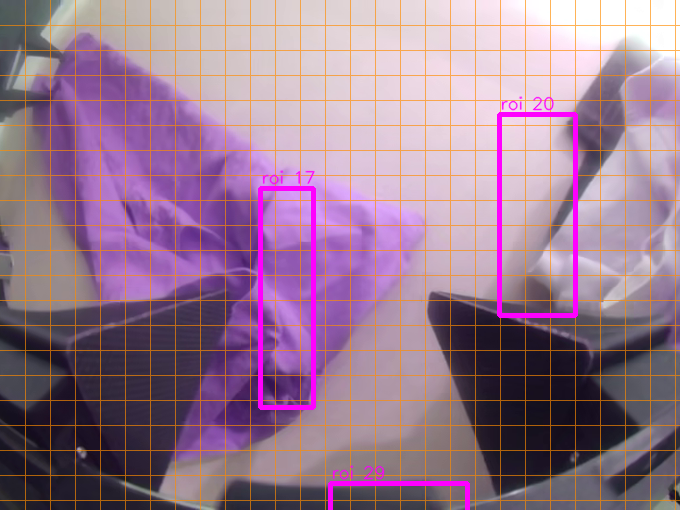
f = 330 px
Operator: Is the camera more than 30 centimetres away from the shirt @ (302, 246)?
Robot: no
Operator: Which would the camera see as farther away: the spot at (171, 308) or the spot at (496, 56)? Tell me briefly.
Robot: Farther: the spot at (496, 56)
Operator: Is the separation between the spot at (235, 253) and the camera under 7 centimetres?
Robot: no
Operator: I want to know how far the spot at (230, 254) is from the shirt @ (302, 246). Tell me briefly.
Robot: Estimated: 4.6 centimetres.
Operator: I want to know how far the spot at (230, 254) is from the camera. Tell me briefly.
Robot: 18.0 centimetres or so.
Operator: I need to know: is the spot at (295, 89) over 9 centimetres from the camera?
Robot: yes
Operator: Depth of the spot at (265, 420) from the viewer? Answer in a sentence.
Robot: Its depth is about 19.8 centimetres.
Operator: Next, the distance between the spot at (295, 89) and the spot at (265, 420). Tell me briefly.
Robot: Somewhere around 24.2 centimetres.
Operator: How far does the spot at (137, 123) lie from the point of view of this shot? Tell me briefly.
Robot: 25.7 centimetres from the camera.
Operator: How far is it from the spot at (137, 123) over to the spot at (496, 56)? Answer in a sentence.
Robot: I'd say 32.8 centimetres.
